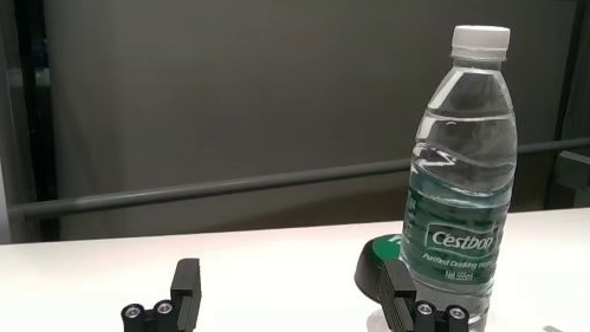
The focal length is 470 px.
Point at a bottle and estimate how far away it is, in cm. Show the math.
Pixel: (466, 138)
Endpoints: (410, 179), (509, 196)
Span in pixels = sqrt((509 - 410)^2 + (196 - 179)^2) = 100 px
True span ≈ 6.0 cm
Depth = focal length * true span / span in pixels = 470 * 6.0 / 100 = 28.2 cm
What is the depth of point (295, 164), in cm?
101.4
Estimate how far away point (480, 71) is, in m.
0.279
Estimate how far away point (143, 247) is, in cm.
46.6
